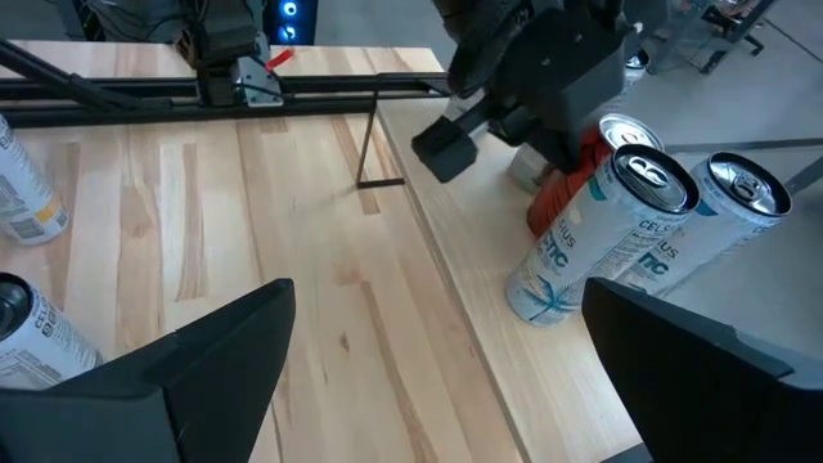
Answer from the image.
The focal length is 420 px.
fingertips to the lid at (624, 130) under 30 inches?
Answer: Yes
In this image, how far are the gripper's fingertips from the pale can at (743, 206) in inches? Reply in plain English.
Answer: Distance is 9.4 inches.
